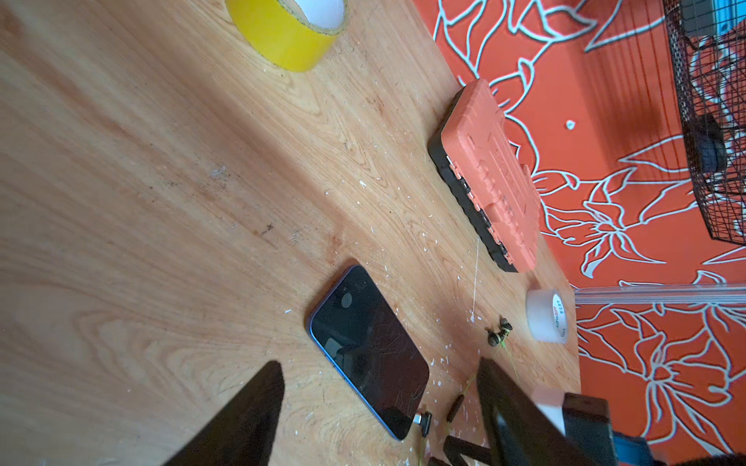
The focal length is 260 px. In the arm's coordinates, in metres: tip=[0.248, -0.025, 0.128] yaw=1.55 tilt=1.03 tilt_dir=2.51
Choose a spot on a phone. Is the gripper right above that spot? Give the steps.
Phone: at (356, 329)
Spot straight below the gripper: (260, 347)
Gap right in the image ≈ 0.077 m
Gap up in the image ≈ 0.010 m
Image right, in the arm's axes = (cos(yaw), sin(yaw)) = (cos(1.55), sin(1.55)) = (0.021, 1.000)
Image up, in the arm's axes = (-sin(yaw), cos(yaw)) = (-1.000, 0.021)
Move = gap right × image right + gap up × image up = 0.077 × (0.021, 1.000) + 0.010 × (-1.000, 0.021) = (-0.008, 0.077) m
Goal = tip + move = (0.248, -0.025) + (-0.008, 0.077) = (0.240, 0.052) m
Length of the move = √((-0.008)² + 0.077²) = 0.077 m
Lined up (within 0.02 m)? 0.077 ≥ 0.02, so no
